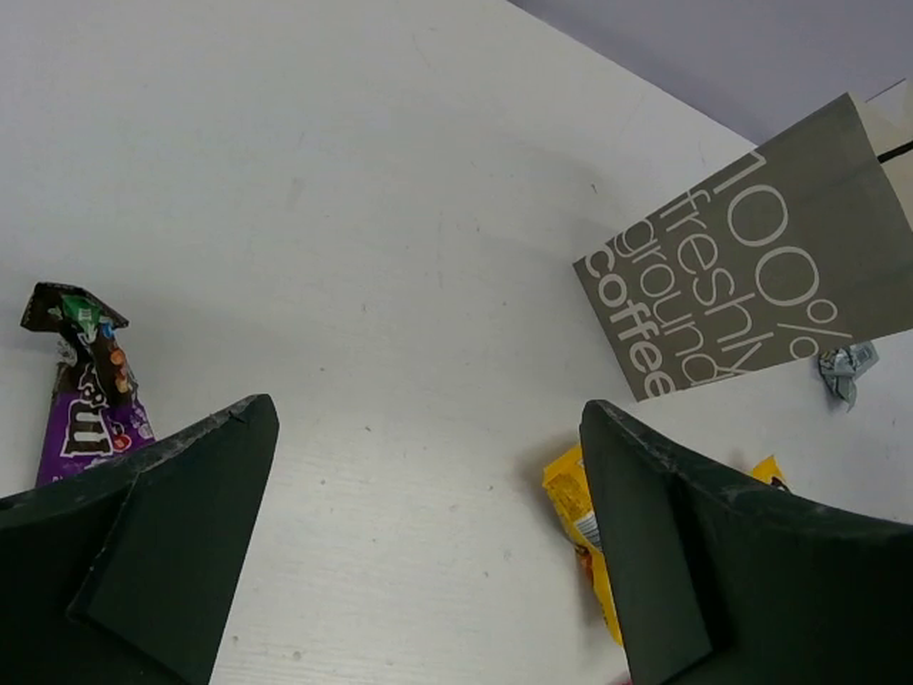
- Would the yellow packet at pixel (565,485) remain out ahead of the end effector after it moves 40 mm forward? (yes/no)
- Yes
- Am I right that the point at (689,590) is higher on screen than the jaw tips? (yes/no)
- No.
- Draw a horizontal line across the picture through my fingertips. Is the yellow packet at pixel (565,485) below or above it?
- The yellow packet at pixel (565,485) appears below the fingertips in the picture.
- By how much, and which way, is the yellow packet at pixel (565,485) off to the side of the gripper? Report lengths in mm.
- Just about 85 mm right.
